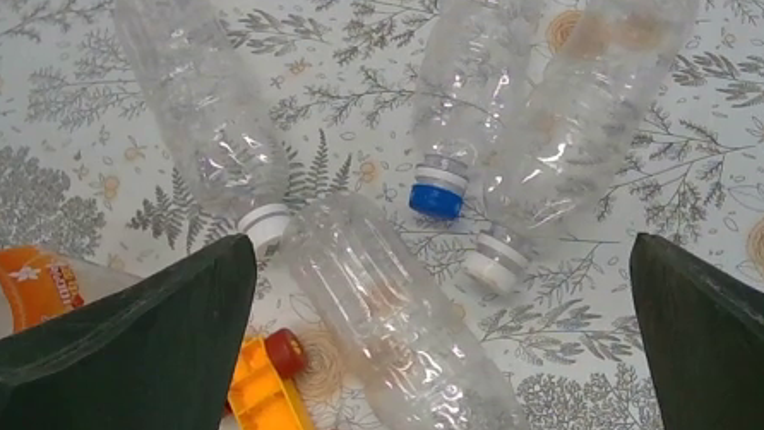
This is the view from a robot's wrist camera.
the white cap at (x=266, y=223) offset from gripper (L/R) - 10.3 centimeters left
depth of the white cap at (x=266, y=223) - 38.6 centimeters
